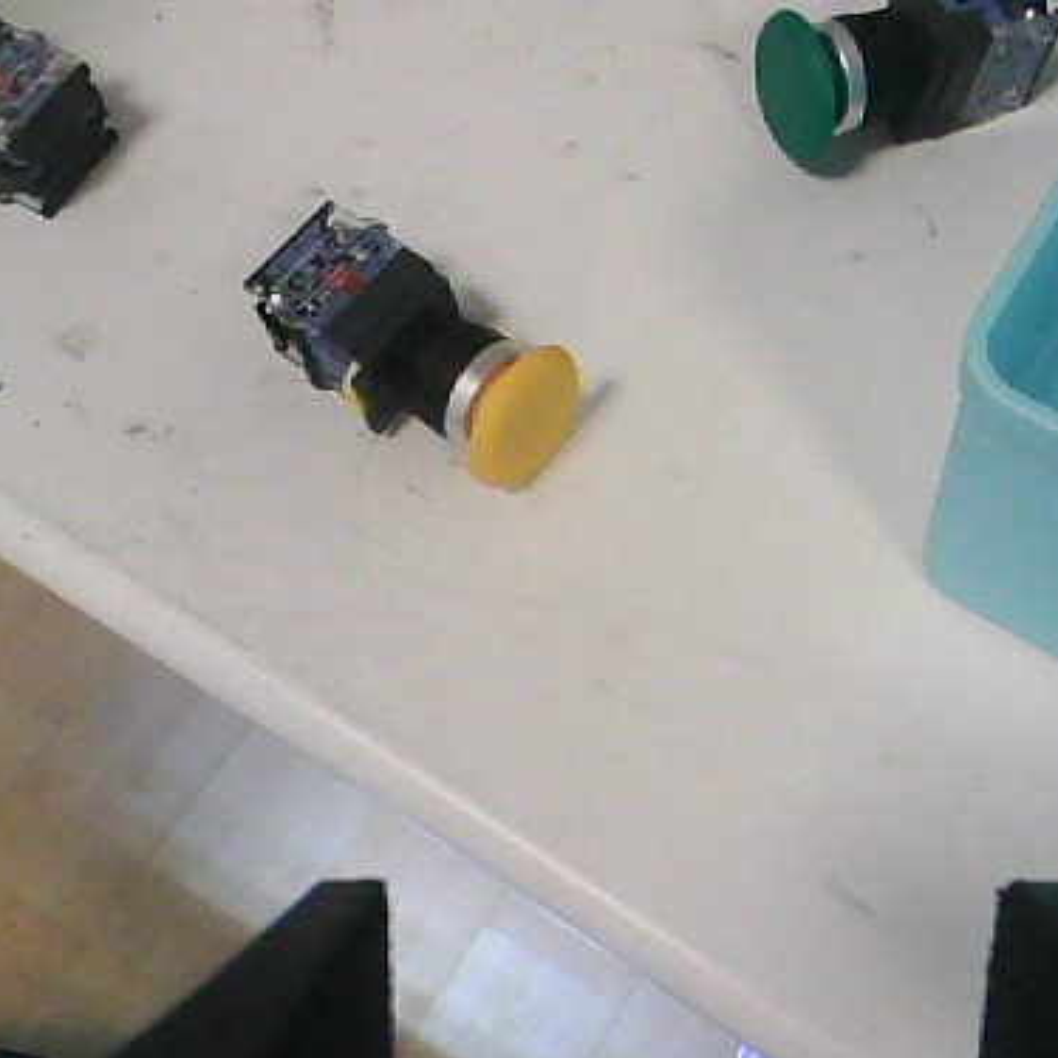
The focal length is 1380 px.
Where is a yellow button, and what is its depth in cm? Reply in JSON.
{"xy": [521, 417], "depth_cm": 33.2}
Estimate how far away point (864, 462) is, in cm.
35.7
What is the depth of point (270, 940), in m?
0.100
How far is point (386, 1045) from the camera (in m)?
0.115
